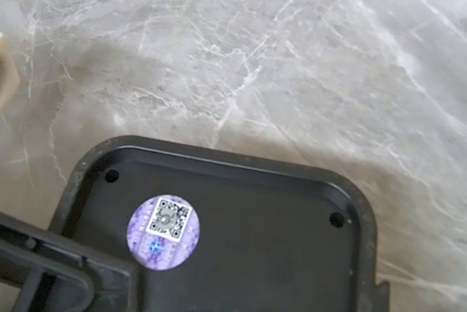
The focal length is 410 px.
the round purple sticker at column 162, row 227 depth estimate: 6 inches
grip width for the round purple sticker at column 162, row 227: 1 inch
